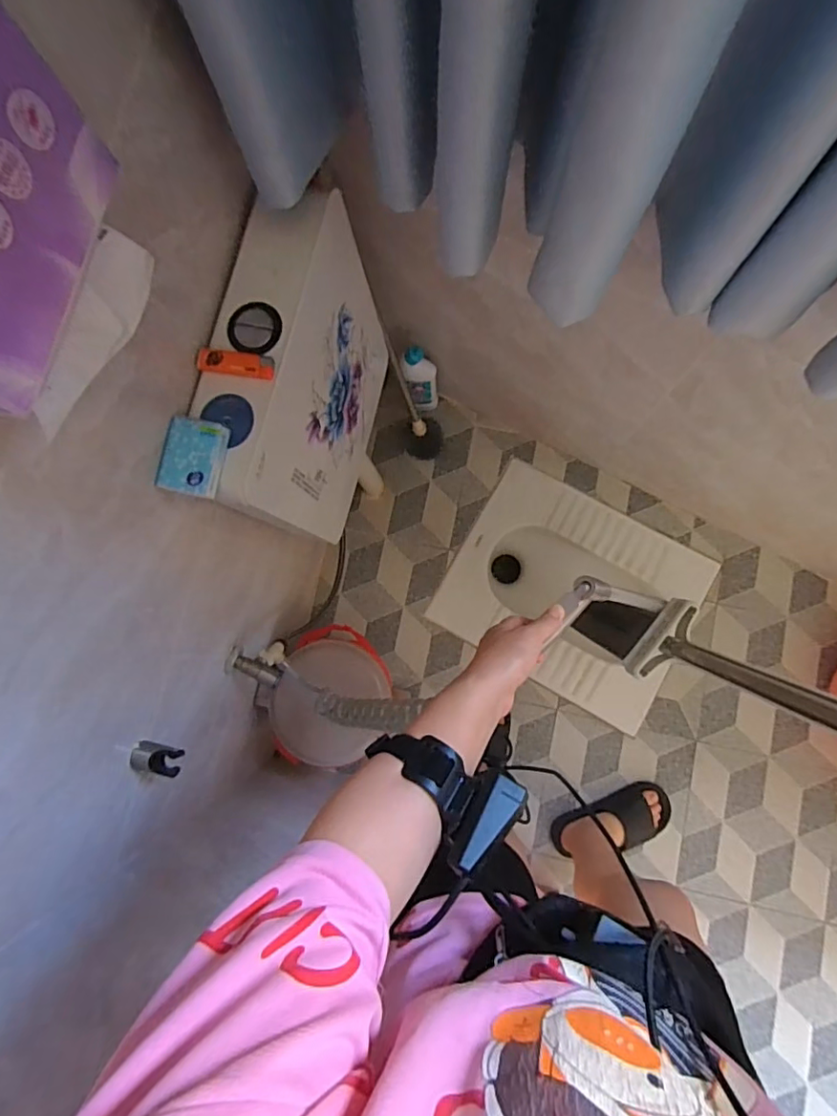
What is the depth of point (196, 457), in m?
0.525
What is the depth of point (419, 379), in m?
1.084
